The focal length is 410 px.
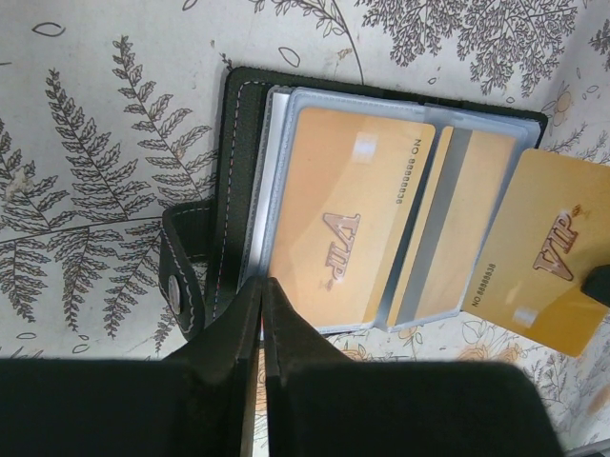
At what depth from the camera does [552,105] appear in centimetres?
20.7

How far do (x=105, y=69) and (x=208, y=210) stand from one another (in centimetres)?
5.0

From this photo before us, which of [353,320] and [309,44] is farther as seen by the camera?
[353,320]

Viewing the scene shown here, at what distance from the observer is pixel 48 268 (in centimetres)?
11.3

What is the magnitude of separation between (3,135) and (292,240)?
0.294ft

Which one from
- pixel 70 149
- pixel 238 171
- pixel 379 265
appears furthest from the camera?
pixel 379 265

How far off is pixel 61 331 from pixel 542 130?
224mm

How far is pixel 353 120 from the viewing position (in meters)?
0.136

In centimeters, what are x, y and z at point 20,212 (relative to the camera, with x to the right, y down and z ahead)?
(-7.8, -0.4, 10.5)

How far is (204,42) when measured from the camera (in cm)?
11.4

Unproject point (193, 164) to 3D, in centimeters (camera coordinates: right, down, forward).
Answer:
(-3.5, -2.0, 12.5)

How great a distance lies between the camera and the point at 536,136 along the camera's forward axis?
0.192 metres

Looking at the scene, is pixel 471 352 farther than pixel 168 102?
Yes

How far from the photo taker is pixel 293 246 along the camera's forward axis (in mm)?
145

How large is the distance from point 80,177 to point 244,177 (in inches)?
1.87

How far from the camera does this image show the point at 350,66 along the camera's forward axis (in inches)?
5.56

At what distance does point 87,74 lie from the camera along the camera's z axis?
4.00 inches
